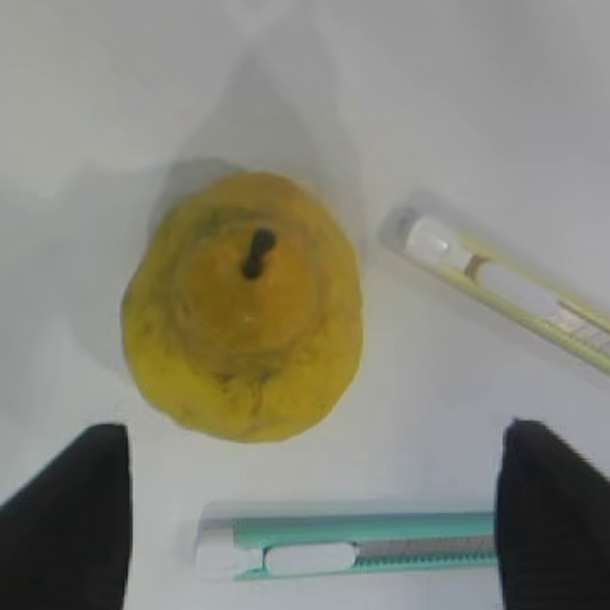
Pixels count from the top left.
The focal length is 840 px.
In which lateral direction, left or right, does the pear near (244, 309) sit relative to the gripper?
left
find the forward offset of the pear near (244, 309) from the fingertips along the approach axis
Report lengths in cm. No need to be exact. Just the number.
7
